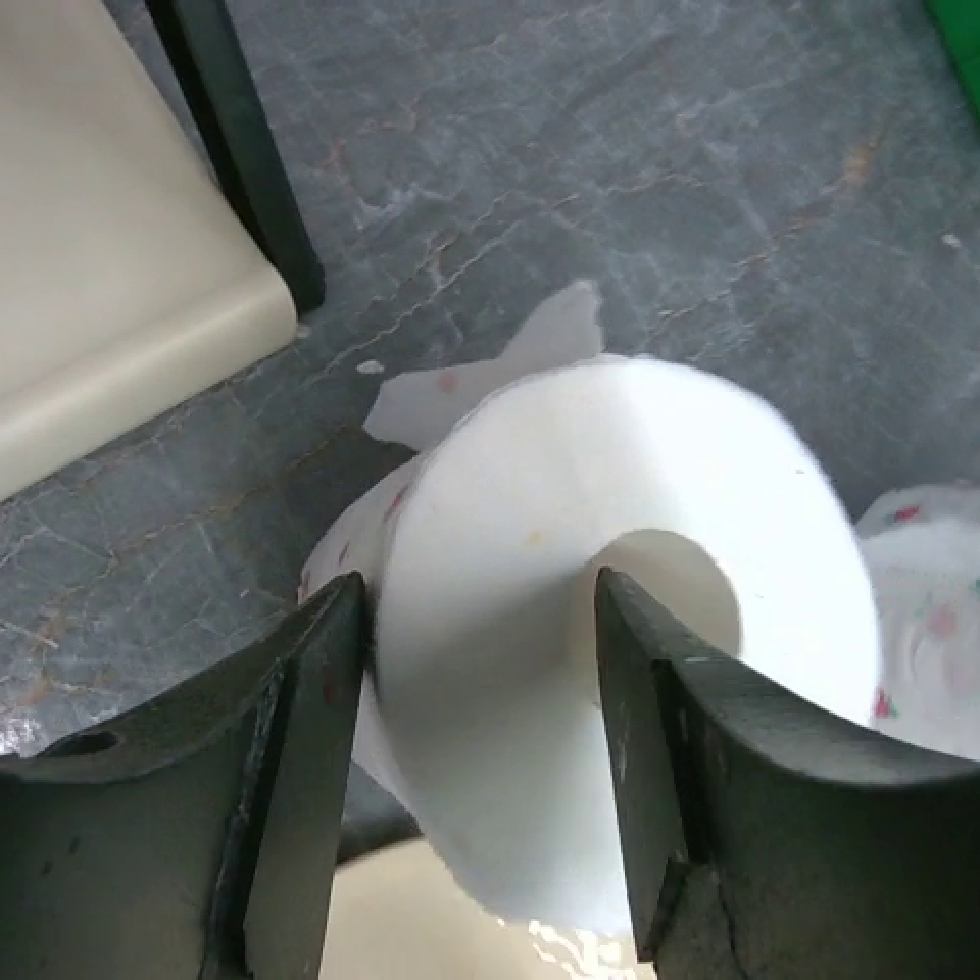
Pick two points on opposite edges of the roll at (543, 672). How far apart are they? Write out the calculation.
True span ≈ 10.2 cm
Edges: (396, 794), (809, 453)
Span in pixels = √((809 - 396)² + (794 - 453)²) = 536 px
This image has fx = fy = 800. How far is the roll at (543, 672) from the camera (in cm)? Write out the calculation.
Distance = focal length · true span / span in pixels = 800 · 10.2 / 536 = 15.2 cm
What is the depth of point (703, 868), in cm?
7.8
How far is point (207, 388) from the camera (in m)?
0.24
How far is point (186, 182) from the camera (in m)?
0.22
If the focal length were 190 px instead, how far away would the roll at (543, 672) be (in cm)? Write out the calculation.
Distance = focal length · true span / span in pixels = 190 · 10.2 / 536 = 3.6 cm
